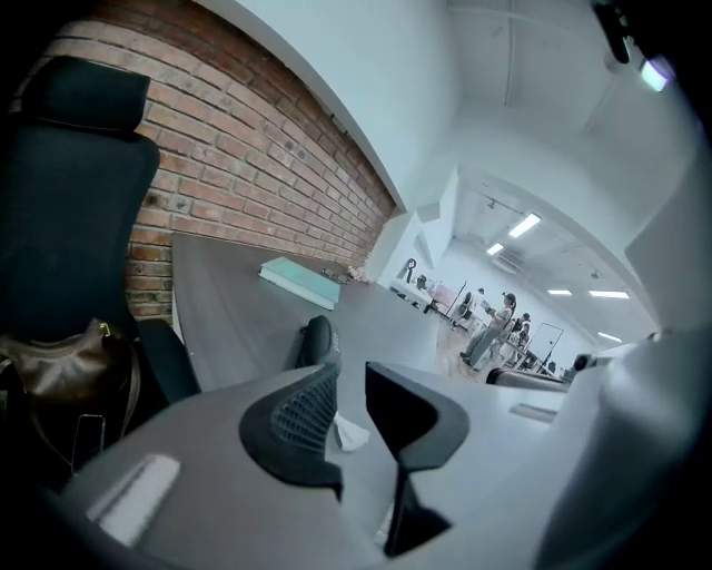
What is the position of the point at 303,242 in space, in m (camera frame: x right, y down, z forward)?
(-0.263, -0.216, 0.881)

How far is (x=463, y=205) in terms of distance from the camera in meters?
3.479

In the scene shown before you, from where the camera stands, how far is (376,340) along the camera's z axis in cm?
46.8

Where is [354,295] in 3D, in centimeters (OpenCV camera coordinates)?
(1.2, 6.1, 73.1)

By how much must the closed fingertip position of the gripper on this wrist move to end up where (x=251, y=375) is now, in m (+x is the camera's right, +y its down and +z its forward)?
(-0.146, 0.077, 0.085)

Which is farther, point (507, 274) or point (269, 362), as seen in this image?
point (507, 274)

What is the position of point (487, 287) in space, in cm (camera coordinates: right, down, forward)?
(418.9, 18.6, 434.1)

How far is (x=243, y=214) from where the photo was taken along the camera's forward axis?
21.99 inches

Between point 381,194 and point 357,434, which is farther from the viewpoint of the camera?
point 381,194

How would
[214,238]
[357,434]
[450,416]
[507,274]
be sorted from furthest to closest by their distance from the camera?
1. [507,274]
2. [214,238]
3. [357,434]
4. [450,416]

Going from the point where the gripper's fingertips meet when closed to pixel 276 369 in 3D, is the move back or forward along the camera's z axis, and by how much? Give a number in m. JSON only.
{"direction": "forward", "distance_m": 0.117}

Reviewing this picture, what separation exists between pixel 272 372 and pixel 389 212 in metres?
1.541

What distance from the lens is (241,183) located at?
49.2 centimetres

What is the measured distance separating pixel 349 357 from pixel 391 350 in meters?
0.163

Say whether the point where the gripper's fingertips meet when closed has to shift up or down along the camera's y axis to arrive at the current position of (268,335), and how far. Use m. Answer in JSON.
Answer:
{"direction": "down", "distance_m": 0.045}

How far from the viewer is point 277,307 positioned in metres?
0.372

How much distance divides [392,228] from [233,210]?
1.299 metres

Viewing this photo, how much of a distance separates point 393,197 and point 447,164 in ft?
2.255

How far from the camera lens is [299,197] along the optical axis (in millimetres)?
719

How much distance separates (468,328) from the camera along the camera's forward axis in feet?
13.944

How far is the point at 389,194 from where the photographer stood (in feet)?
4.262

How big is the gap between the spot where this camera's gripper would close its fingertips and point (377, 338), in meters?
0.387

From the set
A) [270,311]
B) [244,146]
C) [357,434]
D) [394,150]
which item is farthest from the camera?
[394,150]

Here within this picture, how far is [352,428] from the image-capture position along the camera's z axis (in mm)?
192

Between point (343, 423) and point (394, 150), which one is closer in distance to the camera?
point (343, 423)

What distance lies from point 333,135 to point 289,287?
2.411 ft

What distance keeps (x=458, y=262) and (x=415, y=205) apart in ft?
14.237
